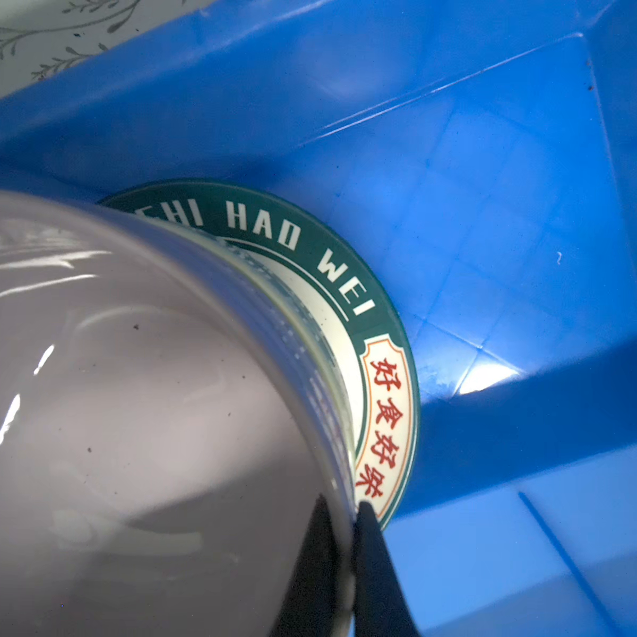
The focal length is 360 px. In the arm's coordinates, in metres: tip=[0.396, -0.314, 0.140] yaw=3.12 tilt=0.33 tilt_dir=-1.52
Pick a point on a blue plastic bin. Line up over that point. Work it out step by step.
Blue plastic bin: at (579, 169)
Spot straight below the gripper: (341, 403)
Offset right in the picture ≈ 0.126 m
Offset up in the picture ≈ 0.111 m
Picture right, in the arm's axes = (cos(yaw), sin(yaw)) = (cos(3.12), sin(3.12)) = (-1.000, 0.022)
Picture up, in the arm's axes = (-sin(yaw), cos(yaw)) = (-0.022, -1.000)
Move = offset right × picture right + offset up × picture up = 0.126 × (-1.000, 0.022) + 0.111 × (-0.022, -1.000) = (-0.128, -0.108) m
Goal = tip + move = (0.396, -0.314) + (-0.128, -0.108) = (0.268, -0.422) m
Length of the move = √((-0.128)² + (-0.108)²) = 0.167 m
Lined up already (within 0.02 m)? 0.167 ≥ 0.02, so no
